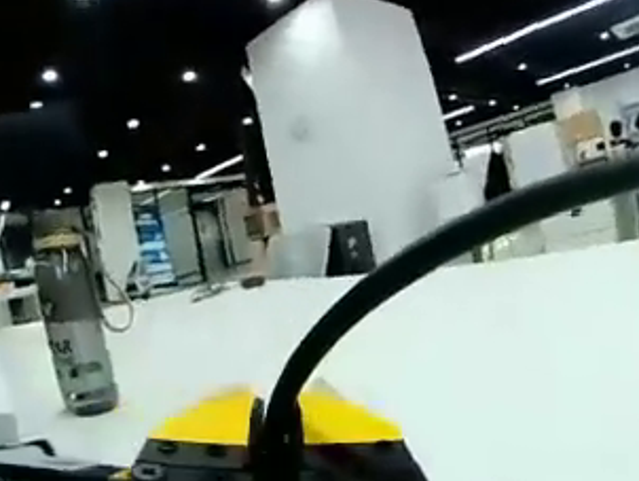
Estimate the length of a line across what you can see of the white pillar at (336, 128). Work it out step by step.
Actual size ~ 141.1 cm
Edges: (266, 144), (439, 106)
Size in pixels = sqrt((439 - 266)**2 + (144 - 106)**2) = 177 px
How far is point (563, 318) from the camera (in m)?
0.450
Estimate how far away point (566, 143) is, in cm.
201.5
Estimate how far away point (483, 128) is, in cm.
522.3
